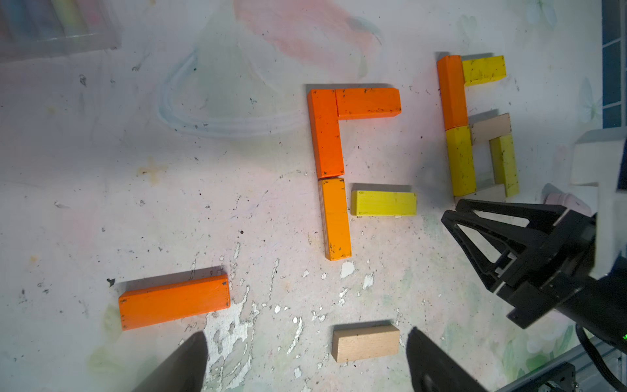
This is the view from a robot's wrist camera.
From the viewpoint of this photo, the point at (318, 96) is 9 inches away.
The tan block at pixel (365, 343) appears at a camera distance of 11 inches.
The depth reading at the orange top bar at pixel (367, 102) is 10 inches.
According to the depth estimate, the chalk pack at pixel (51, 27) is 7 inches from the camera.
